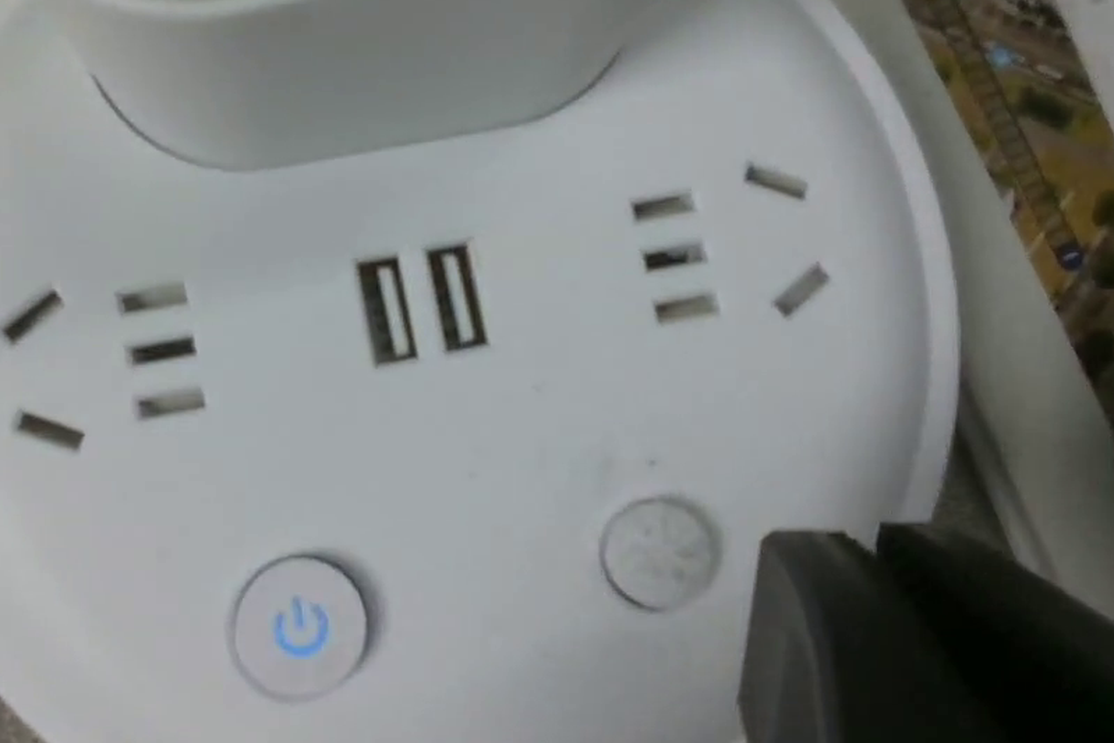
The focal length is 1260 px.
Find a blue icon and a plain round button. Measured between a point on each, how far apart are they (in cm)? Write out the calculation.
Blue icon: at (303, 629), depth ≈ 14.1 cm
Plain round button: at (661, 551), depth ≈ 14.5 cm
Offset across the image ≈ 4.2 cm
Depth offset = 14.5 - 14.1 = 0.4 cm
Straight-line distance = sqrt(offset across the image^2 + depth offset^2) = sqrt(4.2^2 + 0.4^2) = 4.2 cm
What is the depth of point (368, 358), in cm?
14.8
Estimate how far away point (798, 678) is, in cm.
10.3
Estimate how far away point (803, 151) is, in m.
0.15
